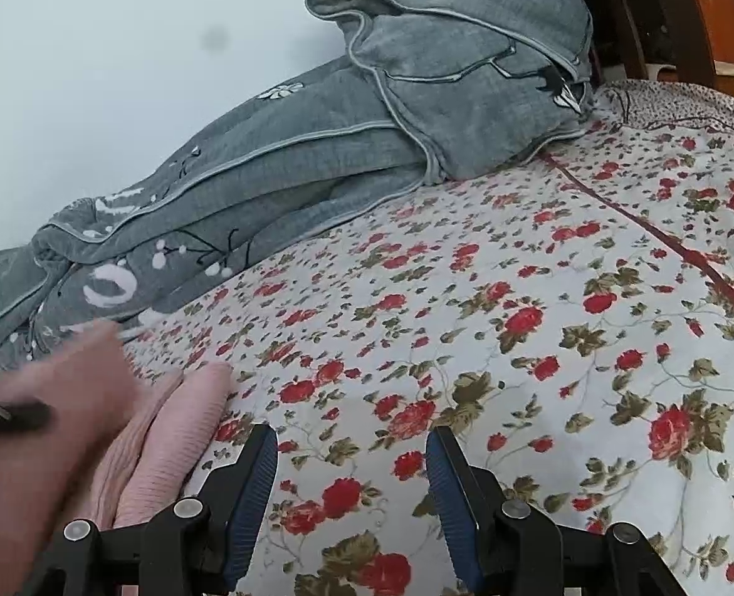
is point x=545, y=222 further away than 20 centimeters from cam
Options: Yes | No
Yes
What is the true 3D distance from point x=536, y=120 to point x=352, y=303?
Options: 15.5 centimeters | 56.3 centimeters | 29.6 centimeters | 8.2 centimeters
29.6 centimeters
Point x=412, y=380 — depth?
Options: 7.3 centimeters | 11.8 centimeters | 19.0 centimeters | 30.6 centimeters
19.0 centimeters
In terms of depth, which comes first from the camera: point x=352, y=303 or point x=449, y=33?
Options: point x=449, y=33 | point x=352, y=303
point x=352, y=303
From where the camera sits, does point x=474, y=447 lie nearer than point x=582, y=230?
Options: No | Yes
Yes
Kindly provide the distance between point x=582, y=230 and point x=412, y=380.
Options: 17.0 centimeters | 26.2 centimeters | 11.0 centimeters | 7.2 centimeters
17.0 centimeters
